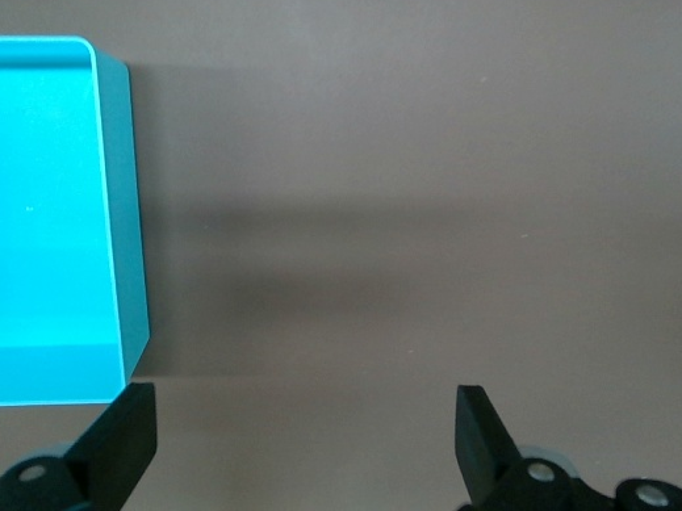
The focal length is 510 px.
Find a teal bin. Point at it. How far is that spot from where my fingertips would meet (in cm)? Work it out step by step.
Where the fingertips would meet: pixel (308, 393), depth ≈ 16.4 cm
Teal bin: pixel (30, 290), depth ≈ 54.3 cm
Forward = object depth - fingertip depth = 54.3 - 16.4 = 37.9 cm
Right of the fingertips ≈ -32.3 cm
Down from the fingertips ≈ 3.4 cm
Distance = √(forward² + right² + down²) = √(37.9² + (-32.3)² + 3.4²) = 49.9 cm
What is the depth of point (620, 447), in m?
0.62
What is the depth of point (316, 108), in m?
0.52
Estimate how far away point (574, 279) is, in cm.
57.4
